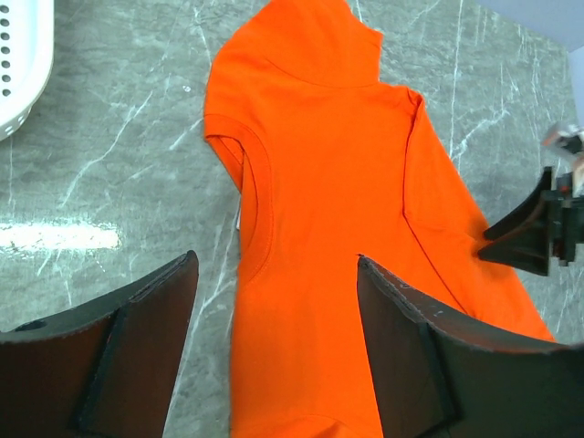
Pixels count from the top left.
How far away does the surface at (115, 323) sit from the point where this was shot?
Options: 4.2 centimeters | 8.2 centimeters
8.2 centimeters
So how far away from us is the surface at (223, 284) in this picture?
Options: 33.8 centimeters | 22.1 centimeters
33.8 centimeters
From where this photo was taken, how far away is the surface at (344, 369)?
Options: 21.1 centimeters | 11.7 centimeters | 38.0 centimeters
38.0 centimeters
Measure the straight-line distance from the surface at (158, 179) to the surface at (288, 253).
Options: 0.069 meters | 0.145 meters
0.145 meters
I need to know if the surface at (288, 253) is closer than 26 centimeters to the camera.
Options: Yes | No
No
